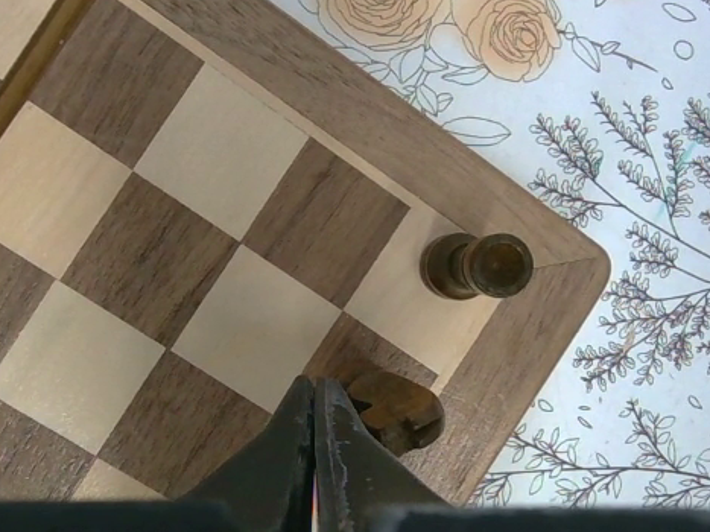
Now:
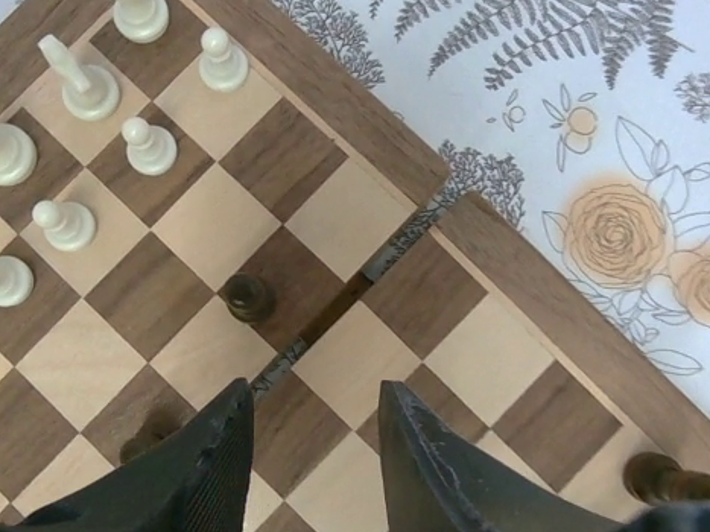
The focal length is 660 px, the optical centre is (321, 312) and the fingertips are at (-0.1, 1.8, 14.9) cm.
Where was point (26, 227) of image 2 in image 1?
out of view
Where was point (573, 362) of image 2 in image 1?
[332, 136]
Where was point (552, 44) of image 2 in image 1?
out of view
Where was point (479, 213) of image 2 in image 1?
out of view
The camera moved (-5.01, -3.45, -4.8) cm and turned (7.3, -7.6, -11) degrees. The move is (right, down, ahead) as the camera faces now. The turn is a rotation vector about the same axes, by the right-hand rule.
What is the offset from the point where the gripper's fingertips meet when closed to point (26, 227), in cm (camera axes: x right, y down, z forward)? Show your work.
Same point in image 1: out of view, so can't triangulate
Estimated depth ≈ 21.1 cm
Right of the camera = (x - centre x) * depth / focal length = (26 - 321) * 21.1 / 660 = -9.4 cm
Down from the camera = (y - centre y) * depth / focal length = (227 - 312) * 21.1 / 660 = -2.7 cm
Offset = (right, down, depth) - fingertips = (-9.4, -2.7, 21.1) - (-0.1, 1.8, 14.9) = (-9.3, -4.5, 6.2) cm
If I closed now, would that point be between the fingertips? no
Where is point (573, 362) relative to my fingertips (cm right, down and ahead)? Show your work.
Same point in image 1: (332, 136)
Lens distortion: small
With the camera's turn undone = (332, 136) rotated by (-7.3, 7.6, 11) degrees = (444, 235)
Disparity in x = 444 - 573 = -129 px
Pixels from centre = 444 - 321 = 123 px
Depth = (focal length * move right - pixels from centre * move ahead) / disparity = (660 * (-5.01) - 123 * (-4.8)) / (-129) = (-3306.6 - (-590.4)) / (-129) = -2716.2 / (-129) = 21.1 cm
Right of the camera = (x - centre x) * depth / focal length = (573 - 321) * 21.1 / 660 = 8.1 cm
Down from the camera = (y - centre y) * depth / focal length = (362 - 312) * 21.1 / 660 = 1.6 cm
Offset = (right, down, depth) - fingertips = (8.1, 1.6, 21.1) - (-0.1, 1.8, 14.9) = (8.2, -0.2, 6.2) cm
If I closed now, would that point be between the fingertips? no
